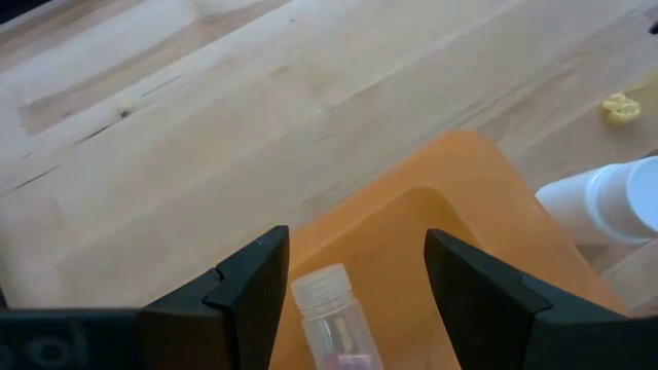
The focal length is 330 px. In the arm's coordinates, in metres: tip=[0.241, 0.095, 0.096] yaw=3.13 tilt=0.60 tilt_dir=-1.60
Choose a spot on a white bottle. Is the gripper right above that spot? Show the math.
White bottle: at (599, 201)
Where the gripper would land: (347, 259)
Offset right in the picture: about 0.120 m
Offset up in the picture: about 0.023 m
Picture right, in the arm's axes = (cos(yaw), sin(yaw)) = (cos(3.13), sin(3.13)) = (-1.000, 0.012)
Picture up, in the arm's axes = (-sin(yaw), cos(yaw)) = (-0.012, -1.000)
Move = offset right * picture right + offset up * picture up = 0.120 * (-1.000, 0.012) + 0.023 * (-0.012, -1.000) = (-0.120, -0.022) m
New position = tip + move = (0.241, 0.095) + (-0.120, -0.022) = (0.121, 0.073) m
Distance to move = sqrt((-0.120)^2 + (-0.022)^2) = 0.122 m
Lined up (within 0.02 m)? 0.122 >= 0.02, so no
